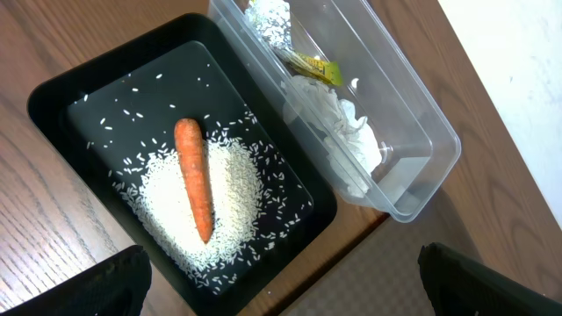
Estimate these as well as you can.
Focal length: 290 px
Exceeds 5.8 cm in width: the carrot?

nope

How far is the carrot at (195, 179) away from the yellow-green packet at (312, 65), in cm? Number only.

18.7

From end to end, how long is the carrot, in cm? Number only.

12.7

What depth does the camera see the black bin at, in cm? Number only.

28.9

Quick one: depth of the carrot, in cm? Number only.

29.1

